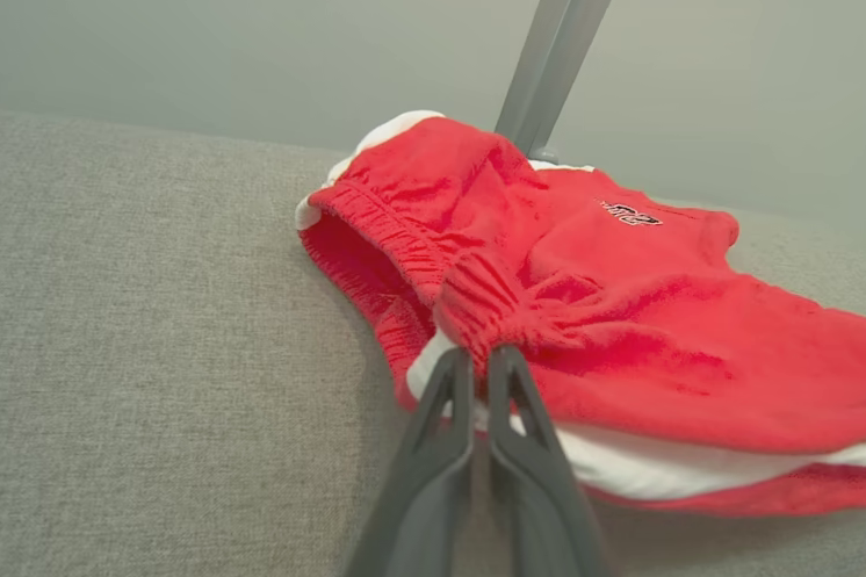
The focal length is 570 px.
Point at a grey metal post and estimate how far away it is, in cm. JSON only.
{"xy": [564, 27], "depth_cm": 59.2}
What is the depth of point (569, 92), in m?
0.650
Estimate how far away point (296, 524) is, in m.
0.180
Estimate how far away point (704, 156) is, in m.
0.750
